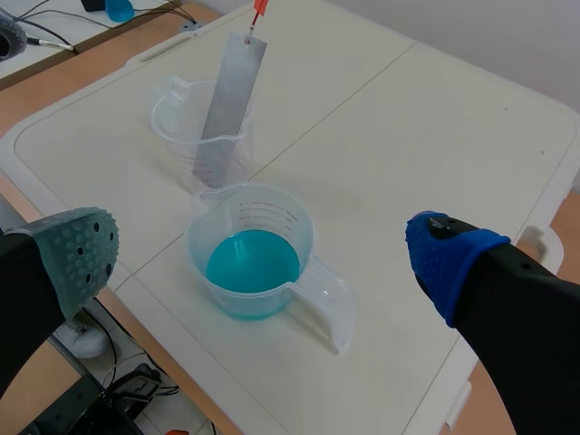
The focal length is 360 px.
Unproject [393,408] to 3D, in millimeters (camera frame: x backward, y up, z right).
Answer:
(-268, -147, 76)

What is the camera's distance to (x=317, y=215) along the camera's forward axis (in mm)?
365

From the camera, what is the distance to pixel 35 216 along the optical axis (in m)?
0.361

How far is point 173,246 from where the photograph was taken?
1.114 ft

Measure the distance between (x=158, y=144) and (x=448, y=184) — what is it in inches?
13.12

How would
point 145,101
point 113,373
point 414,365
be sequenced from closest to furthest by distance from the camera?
1. point 414,365
2. point 145,101
3. point 113,373

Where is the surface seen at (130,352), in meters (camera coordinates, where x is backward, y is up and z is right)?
(-1.107, -0.430, -0.519)

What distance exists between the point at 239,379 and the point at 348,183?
0.223 metres

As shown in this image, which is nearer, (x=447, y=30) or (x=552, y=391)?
(x=552, y=391)

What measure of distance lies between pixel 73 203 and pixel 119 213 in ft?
0.169

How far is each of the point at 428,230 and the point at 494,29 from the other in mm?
640

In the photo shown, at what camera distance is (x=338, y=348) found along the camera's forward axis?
0.954 feet

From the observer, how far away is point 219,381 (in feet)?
0.901

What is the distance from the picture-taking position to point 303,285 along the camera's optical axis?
9.51 inches

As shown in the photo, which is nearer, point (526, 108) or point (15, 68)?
point (526, 108)

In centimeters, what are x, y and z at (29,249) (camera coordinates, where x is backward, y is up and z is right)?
(-7.9, -0.8, -6.0)

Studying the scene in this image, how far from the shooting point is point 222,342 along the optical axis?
292mm

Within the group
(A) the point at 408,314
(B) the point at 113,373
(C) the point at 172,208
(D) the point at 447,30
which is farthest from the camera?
(B) the point at 113,373

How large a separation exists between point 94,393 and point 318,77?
0.514m

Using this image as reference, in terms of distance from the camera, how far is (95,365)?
42.68 inches

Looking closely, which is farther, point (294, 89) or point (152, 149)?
point (294, 89)

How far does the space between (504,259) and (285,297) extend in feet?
0.668

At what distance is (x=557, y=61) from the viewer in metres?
0.548
